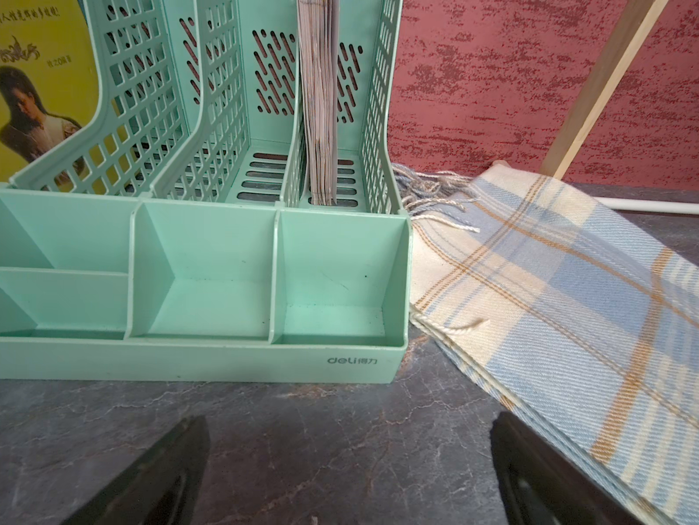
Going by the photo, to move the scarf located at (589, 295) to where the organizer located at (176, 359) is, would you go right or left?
Left
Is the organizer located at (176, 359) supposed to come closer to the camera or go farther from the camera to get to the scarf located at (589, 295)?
Farther
